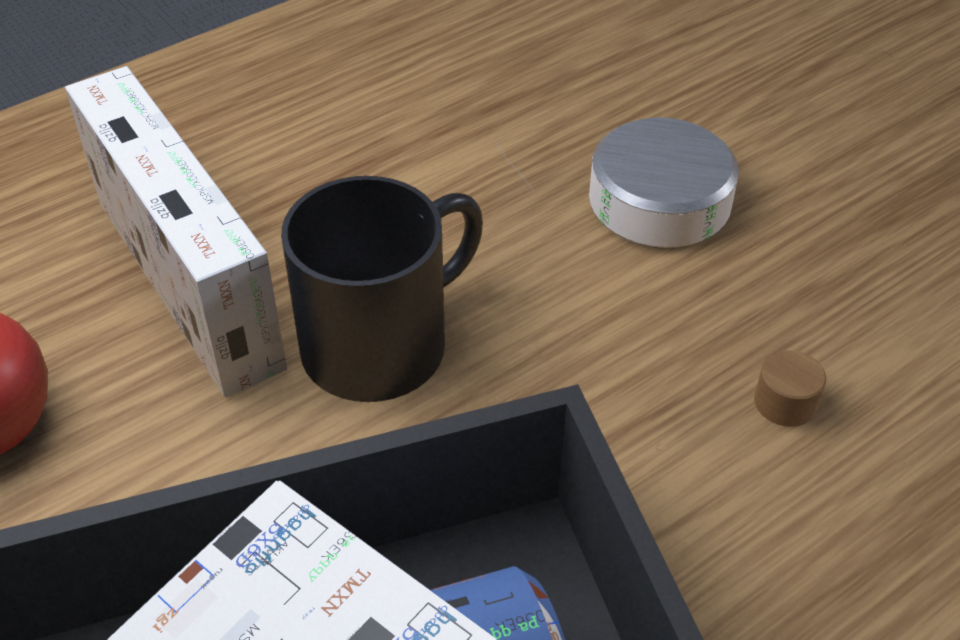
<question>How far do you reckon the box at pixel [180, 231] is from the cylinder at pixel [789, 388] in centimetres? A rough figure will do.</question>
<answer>31</answer>
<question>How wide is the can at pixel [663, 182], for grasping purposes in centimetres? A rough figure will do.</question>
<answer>8</answer>
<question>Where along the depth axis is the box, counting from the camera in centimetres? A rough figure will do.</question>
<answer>59</answer>
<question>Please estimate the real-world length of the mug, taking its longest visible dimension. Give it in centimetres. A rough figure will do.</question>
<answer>12</answer>
